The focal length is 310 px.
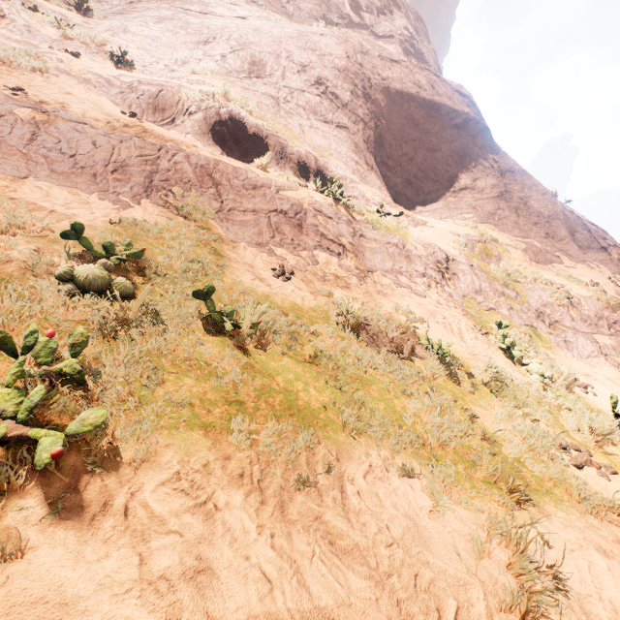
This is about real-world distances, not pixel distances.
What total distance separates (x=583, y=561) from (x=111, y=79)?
41.1 feet

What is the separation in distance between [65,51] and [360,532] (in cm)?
1316

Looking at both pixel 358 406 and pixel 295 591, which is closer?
pixel 295 591

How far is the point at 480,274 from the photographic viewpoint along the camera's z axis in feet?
29.2

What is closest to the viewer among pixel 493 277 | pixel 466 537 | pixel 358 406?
pixel 466 537

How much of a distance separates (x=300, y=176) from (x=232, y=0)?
64.4ft

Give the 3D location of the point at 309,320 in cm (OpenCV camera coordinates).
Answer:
(-1, 15, 466)

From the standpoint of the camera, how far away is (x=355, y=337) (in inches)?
181

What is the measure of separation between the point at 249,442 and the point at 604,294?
1431 centimetres

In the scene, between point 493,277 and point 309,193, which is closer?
point 309,193

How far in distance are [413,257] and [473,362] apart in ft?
10.7

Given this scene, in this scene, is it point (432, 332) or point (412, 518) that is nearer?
point (412, 518)

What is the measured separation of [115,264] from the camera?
12.1ft

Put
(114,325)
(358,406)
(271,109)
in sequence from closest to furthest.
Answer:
(114,325)
(358,406)
(271,109)

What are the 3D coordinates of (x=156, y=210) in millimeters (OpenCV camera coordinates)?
(-2732, -1767, 5516)

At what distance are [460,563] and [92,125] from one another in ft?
27.7

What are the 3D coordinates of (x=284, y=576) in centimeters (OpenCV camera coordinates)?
(-13, 131, 152)

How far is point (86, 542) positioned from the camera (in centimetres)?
139

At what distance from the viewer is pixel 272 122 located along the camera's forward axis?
401 inches

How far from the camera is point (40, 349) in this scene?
2.04 metres

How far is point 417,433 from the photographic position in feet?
9.89

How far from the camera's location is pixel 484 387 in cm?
478

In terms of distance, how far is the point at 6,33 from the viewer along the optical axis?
332 inches
